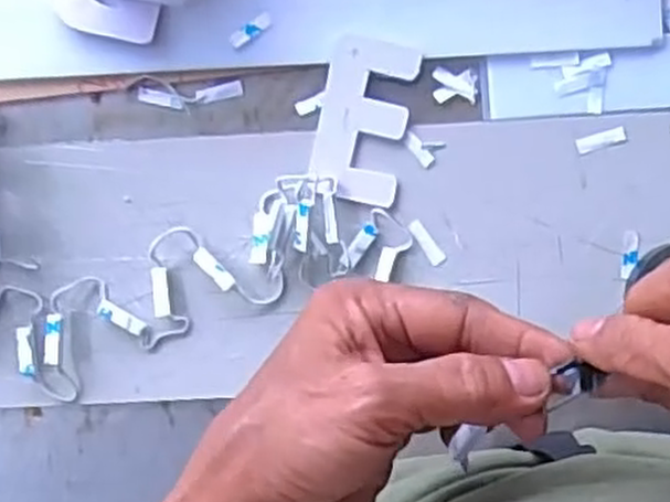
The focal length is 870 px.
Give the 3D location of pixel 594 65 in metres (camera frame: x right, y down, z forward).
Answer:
(0.135, -0.096, 0.449)

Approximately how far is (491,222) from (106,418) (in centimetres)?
23.3

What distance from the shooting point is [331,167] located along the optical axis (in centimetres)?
45.6

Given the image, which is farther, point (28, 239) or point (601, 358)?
point (28, 239)

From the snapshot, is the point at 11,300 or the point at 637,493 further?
the point at 11,300

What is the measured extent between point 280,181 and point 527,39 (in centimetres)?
14.8

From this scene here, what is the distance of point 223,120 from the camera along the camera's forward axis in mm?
472

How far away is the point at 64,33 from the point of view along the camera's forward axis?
0.469m

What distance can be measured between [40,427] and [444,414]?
0.287 meters

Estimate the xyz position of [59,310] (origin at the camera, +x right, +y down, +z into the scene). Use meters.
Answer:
(-0.144, 0.032, 0.471)

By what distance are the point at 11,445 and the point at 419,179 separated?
262 millimetres

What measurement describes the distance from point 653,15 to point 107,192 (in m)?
0.300

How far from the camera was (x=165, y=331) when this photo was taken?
46.8 cm

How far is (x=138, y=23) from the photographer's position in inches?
18.44

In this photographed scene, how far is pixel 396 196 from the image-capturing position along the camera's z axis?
1.495ft

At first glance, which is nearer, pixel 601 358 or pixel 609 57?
pixel 601 358

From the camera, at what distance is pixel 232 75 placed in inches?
18.54

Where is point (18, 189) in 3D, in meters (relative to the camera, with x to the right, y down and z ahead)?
(-0.167, -0.032, 0.482)

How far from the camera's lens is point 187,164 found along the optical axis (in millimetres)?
472

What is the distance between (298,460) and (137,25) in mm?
285

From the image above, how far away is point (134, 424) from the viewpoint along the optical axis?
482 millimetres
